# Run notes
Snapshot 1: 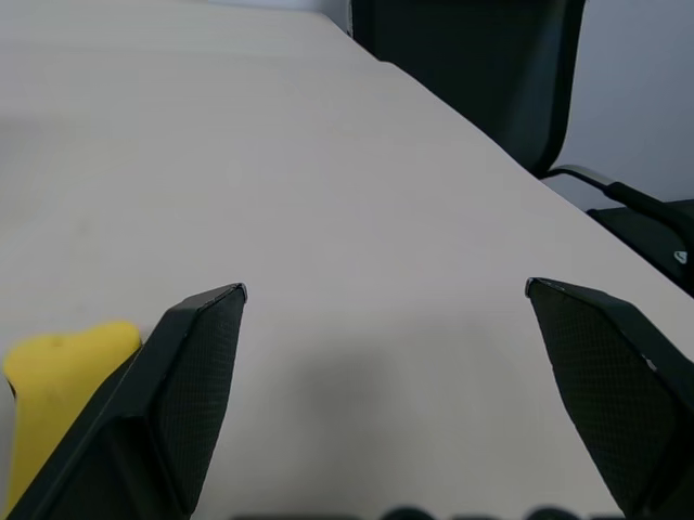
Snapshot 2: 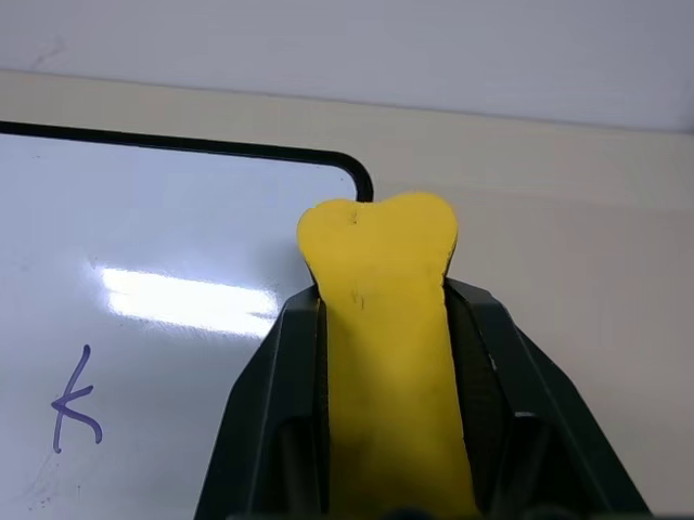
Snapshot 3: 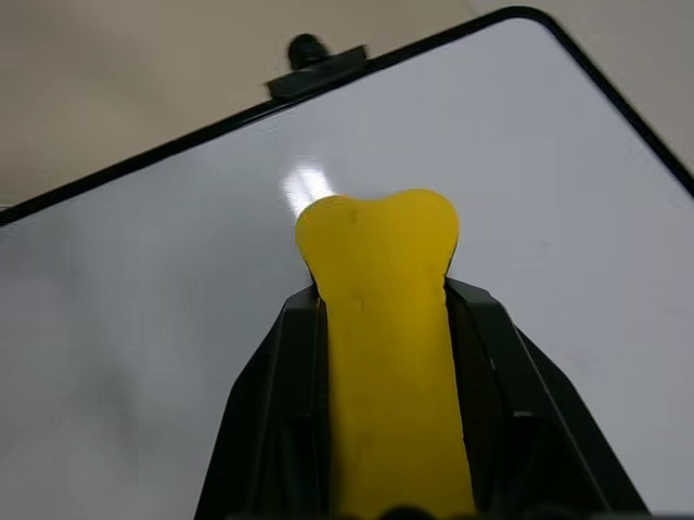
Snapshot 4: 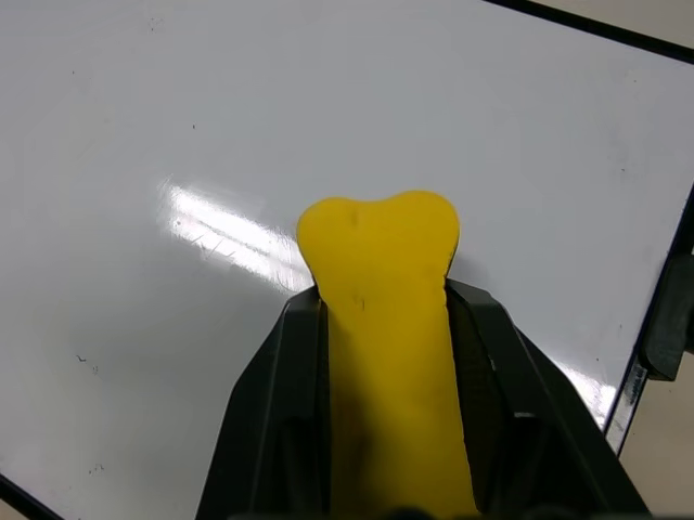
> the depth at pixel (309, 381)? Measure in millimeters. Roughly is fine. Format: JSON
{"answer_mm": 67}
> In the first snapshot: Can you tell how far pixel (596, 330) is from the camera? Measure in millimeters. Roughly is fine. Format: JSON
{"answer_mm": 76}
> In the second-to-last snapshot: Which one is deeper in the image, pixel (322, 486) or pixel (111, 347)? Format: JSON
{"answer": "pixel (111, 347)"}
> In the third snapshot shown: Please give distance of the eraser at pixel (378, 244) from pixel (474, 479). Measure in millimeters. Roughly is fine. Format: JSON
{"answer_mm": 47}
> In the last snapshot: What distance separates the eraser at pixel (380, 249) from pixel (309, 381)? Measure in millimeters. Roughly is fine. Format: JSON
{"answer_mm": 36}
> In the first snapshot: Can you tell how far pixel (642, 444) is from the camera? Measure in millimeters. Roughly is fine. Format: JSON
{"answer_mm": 65}
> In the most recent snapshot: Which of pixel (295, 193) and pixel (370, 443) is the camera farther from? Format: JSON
{"answer": "pixel (295, 193)"}
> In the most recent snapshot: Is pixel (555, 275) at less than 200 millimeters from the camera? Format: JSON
{"answer": true}
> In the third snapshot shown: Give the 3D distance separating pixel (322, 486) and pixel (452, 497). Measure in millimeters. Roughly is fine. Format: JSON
{"answer_mm": 23}
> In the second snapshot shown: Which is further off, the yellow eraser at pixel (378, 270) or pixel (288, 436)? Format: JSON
{"answer": "yellow eraser at pixel (378, 270)"}
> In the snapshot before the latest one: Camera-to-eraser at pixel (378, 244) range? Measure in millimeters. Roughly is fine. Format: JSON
{"answer_mm": 91}
